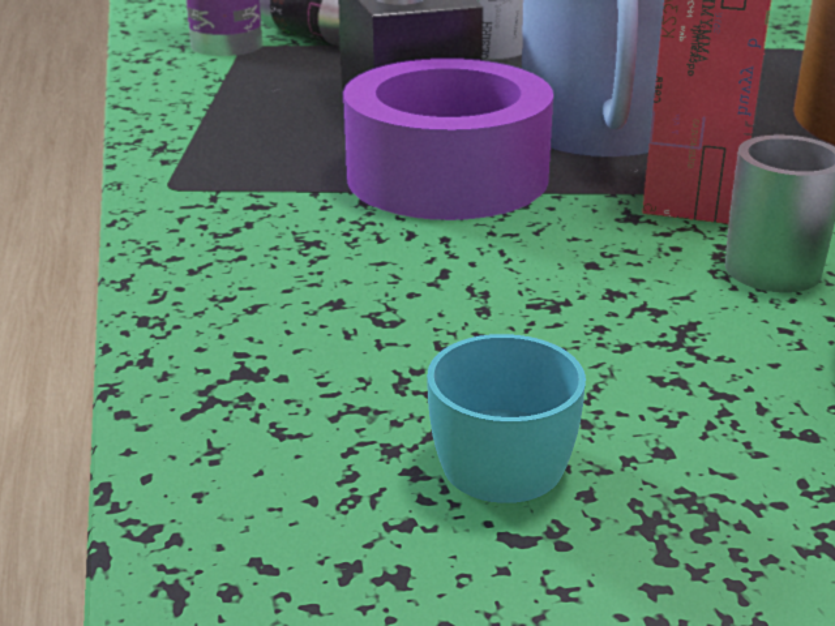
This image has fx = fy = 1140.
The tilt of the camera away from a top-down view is 60°.
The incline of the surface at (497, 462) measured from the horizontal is 84°.
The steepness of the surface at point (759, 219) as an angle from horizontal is 89°.
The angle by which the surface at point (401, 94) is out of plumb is 0°.
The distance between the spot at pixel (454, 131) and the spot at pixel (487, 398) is 17.9 cm.
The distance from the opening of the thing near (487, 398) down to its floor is 2.9 cm.
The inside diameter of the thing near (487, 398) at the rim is 4.8 cm.
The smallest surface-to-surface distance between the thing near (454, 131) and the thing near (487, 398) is 17.1 cm.
